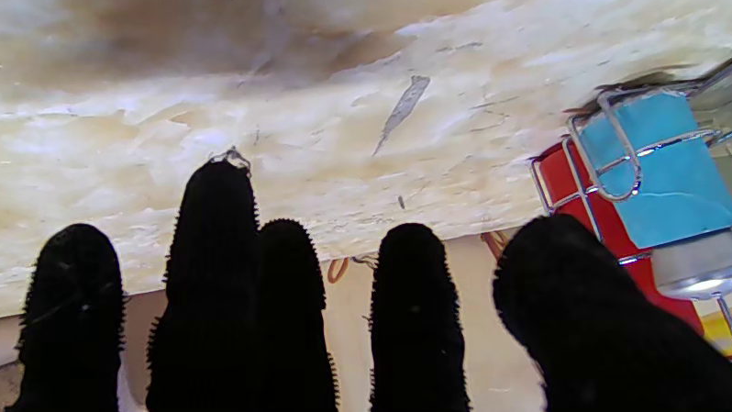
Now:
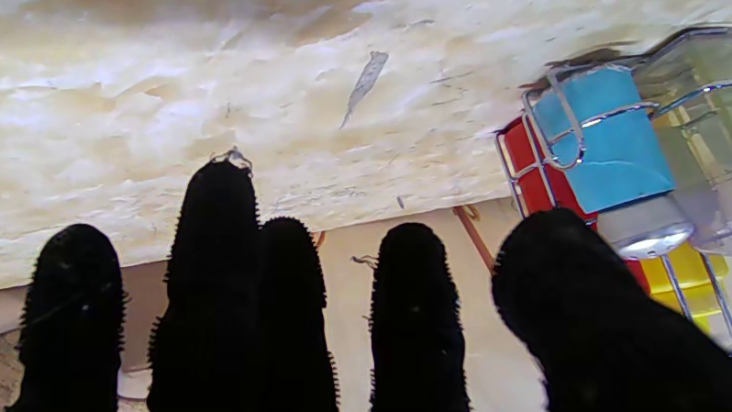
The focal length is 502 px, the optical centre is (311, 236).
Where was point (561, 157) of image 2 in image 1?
[612, 187]
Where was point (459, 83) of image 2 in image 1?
[500, 109]
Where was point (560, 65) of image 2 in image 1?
[612, 89]
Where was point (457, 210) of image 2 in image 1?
[485, 237]
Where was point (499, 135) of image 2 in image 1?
[535, 162]
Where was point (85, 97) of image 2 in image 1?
[107, 125]
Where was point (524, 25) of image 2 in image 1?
[576, 48]
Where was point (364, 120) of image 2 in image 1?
[398, 147]
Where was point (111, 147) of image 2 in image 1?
[132, 175]
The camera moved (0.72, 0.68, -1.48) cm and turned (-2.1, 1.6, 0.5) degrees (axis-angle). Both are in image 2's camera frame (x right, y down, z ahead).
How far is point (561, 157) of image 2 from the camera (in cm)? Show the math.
Match in image 1: (612, 187)
Lens distortion: small
With the camera's turn undone = (612, 187) rotated by (2.1, -1.6, -0.5) degrees = (594, 167)
Shift in x = 594 - 561 = 33 px
Pixels from centre = 594 - 311 = 283 px
Depth = (focal length * move right - pixels from centre * move ahead) / shift = (502 * 0.72 - 283 * (-1.48)) / 33 = (361.44 - (-418.84)) / 33 = 780.28 / 33 = 23.6 cm
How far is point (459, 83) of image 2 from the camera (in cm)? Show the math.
Match in image 1: (500, 109)
Lens distortion: small
With the camera's turn undone = (500, 109) rotated by (2.1, -1.6, -0.5) degrees = (485, 89)
Shift in x = 485 - 459 = 26 px
Pixels from centre = 485 - 311 = 174 px
Depth = (focal length * move right - pixels from centre * move ahead) / shift = (502 * 0.72 - 174 * (-1.48)) / 26 = (361.44 - (-257.52)) / 26 = 618.96 / 26 = 23.8 cm
